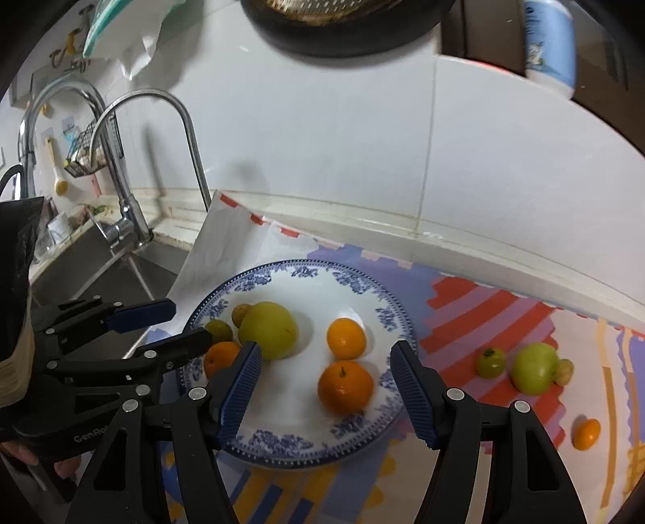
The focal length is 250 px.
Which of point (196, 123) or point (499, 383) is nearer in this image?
point (499, 383)

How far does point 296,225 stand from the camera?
32.3 cm

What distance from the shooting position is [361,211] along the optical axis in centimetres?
28.9

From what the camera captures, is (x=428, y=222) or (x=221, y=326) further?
(x=428, y=222)

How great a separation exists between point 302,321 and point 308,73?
0.860 ft

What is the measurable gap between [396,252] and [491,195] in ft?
0.432

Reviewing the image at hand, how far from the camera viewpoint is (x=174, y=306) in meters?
0.166

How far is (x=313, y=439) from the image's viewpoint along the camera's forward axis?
0.485 ft

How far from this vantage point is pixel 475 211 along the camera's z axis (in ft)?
0.743

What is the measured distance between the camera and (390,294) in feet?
0.807

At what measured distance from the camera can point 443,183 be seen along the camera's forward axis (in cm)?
22.4

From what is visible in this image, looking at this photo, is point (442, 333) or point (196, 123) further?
point (196, 123)

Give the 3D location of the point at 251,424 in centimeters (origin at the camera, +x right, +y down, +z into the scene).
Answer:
(-5.6, 11.1, 15.8)

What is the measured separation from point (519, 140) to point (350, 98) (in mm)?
175

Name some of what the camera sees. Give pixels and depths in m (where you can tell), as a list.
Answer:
- green fruit (533, 368)
- plate (226, 290): 0.259 m
- mat (476, 306): 0.240 m
- large yellow-green fruit (268, 330): 0.187 m

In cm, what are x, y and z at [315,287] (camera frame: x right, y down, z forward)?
(-1.2, 1.1, 26.6)

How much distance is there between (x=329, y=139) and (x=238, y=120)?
0.132 m

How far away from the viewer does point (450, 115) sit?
0.576ft
